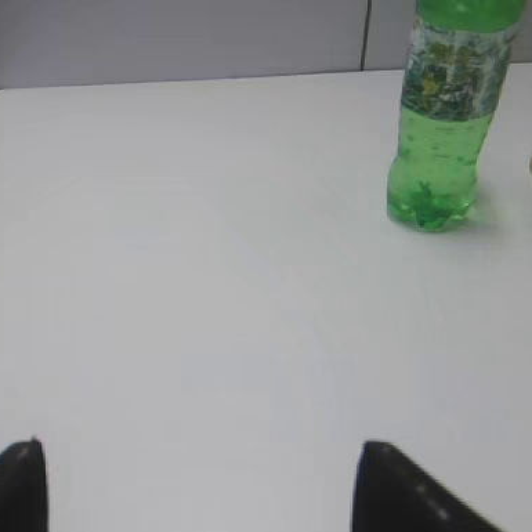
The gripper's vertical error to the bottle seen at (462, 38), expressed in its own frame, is 8.2 cm up.
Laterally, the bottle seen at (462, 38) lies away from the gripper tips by 14.4 cm right.
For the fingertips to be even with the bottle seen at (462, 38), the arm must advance 29.3 cm.
